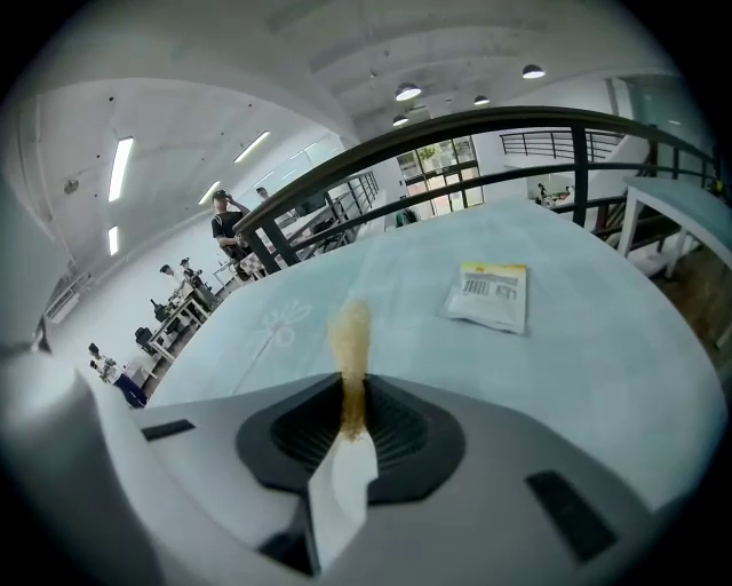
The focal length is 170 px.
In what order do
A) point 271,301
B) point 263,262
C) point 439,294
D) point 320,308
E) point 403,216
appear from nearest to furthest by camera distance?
1. point 439,294
2. point 320,308
3. point 271,301
4. point 263,262
5. point 403,216

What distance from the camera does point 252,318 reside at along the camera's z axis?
0.404 metres

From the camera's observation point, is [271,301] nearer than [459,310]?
No

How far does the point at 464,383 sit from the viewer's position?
0.124m

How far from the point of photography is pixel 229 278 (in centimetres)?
461.8

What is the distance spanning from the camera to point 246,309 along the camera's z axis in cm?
47.4

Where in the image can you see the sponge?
[350, 332]

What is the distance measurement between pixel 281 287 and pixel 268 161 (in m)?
5.061

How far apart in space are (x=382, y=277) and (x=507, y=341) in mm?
213

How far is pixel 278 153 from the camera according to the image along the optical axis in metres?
3.471

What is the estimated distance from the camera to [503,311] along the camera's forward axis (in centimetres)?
15.0

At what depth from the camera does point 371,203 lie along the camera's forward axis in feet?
13.223

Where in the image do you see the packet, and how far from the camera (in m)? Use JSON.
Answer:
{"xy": [490, 294], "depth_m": 0.172}

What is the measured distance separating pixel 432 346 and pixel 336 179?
605 millimetres

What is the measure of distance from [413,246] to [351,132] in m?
5.304

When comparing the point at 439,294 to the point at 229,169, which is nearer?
the point at 439,294

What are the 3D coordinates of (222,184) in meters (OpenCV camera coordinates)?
(-3.792, -2.987, 3.626)

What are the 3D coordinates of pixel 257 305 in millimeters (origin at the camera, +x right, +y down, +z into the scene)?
(-289, 39, 458)

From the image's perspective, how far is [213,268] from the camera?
421.5 centimetres
